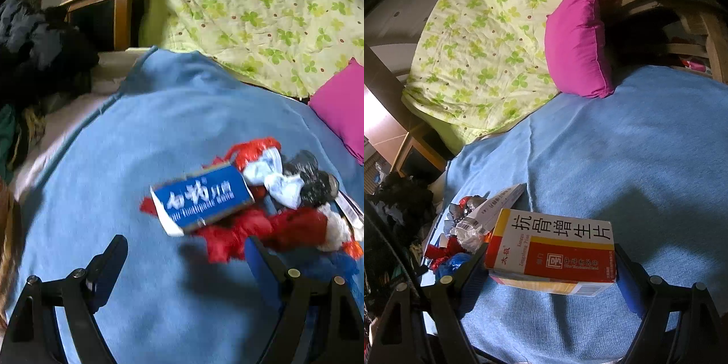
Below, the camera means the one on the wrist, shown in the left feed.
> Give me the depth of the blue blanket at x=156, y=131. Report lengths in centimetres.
28.3
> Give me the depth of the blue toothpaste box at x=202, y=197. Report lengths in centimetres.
15.6
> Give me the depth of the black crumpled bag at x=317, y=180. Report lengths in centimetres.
17.0
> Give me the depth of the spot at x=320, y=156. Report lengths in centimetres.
29.0
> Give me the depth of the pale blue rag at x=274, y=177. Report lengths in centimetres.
18.0
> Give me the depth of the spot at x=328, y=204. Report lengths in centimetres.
14.7
